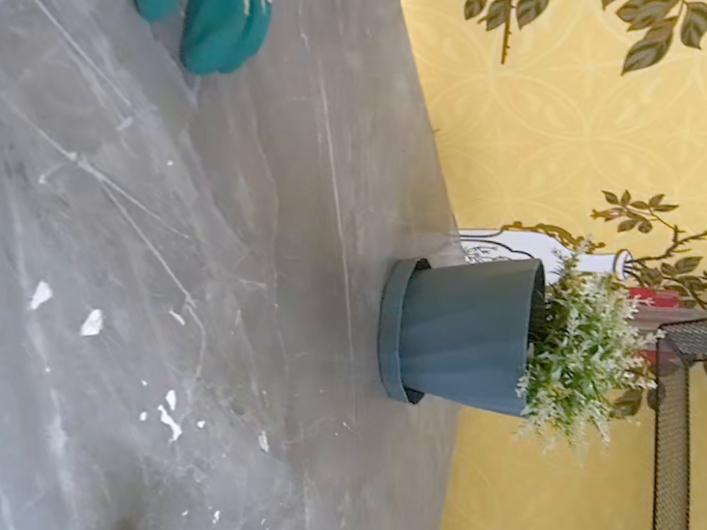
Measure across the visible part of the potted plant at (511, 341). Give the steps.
Actual size ~ 12.5 cm
Opposite edges: (494, 411), (532, 260)
Apparent size = sqrt((532 - 494)**2 + (411 - 260)**2) = 156 px
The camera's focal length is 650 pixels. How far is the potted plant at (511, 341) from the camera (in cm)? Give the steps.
Depth = focal length * actual size / apparent size = 650 * 12.5 / 156 = 52.1 cm
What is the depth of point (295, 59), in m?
0.417
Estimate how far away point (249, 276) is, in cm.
38.2
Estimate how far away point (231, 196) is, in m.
0.359
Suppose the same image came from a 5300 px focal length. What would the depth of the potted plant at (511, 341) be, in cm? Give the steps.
Depth = focal length * actual size / apparent size = 5300 * 12.5 / 156 = 424.7 cm
